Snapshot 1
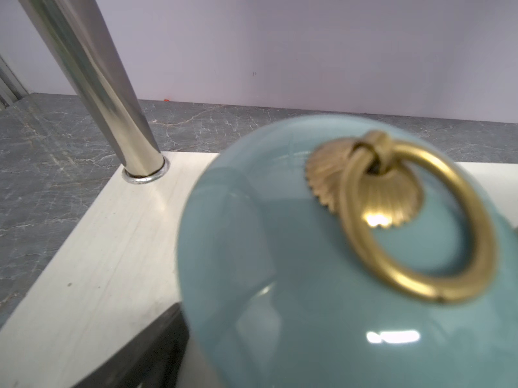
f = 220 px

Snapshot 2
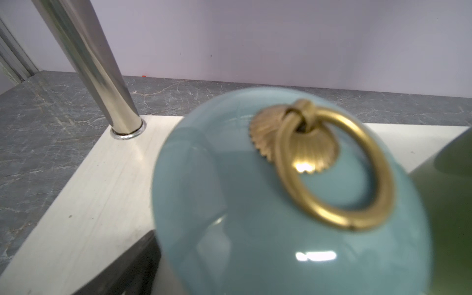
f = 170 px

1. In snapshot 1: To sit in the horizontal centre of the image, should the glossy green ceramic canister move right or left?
Left
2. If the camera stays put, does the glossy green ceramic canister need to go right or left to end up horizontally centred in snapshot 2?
Left
